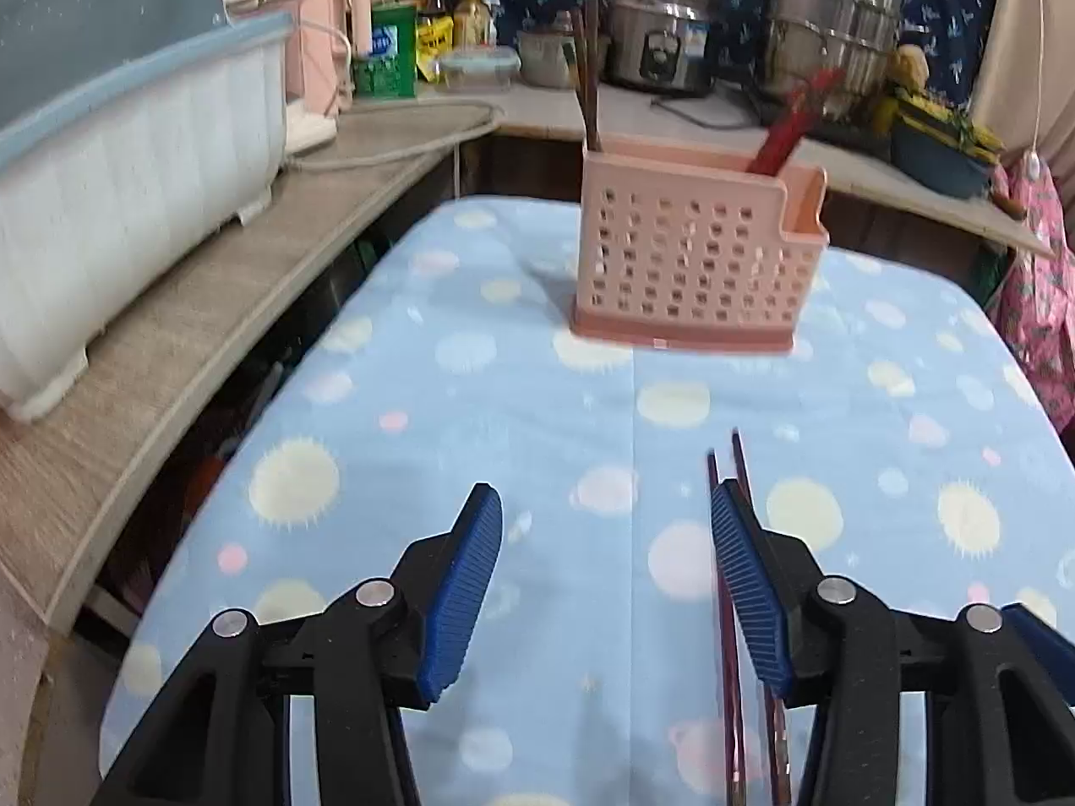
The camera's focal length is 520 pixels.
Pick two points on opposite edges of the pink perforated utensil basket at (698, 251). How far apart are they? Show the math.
Real size ≈ 15.6 cm
Opposite edges: (691, 348), (711, 148)
Size in the image = √((711 - 691)² + (348 - 148)²) = 201 px
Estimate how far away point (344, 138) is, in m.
0.563
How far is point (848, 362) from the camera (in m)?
0.413
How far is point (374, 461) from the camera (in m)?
0.294
